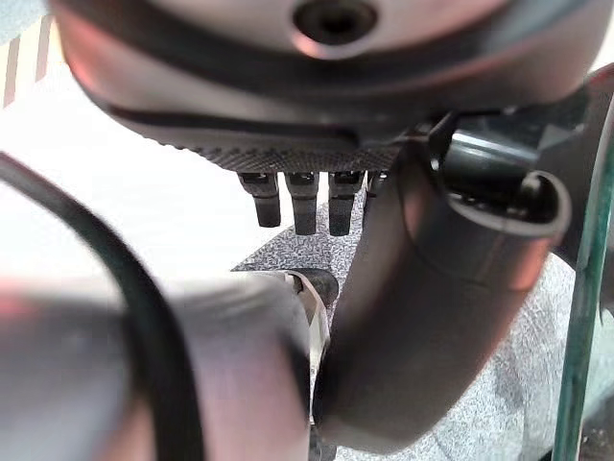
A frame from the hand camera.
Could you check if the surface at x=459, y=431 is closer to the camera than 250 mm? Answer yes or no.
No.
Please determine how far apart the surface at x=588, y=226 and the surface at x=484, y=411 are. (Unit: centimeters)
Best guess: 54 cm.
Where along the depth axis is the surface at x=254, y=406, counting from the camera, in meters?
Estimated at 0.09 m.
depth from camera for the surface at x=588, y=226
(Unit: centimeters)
The camera is 17 cm from the surface at x=588, y=226.
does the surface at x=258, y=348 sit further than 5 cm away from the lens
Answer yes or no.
Yes.
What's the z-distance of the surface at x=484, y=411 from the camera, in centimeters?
It's roughly 57 cm from the lens.
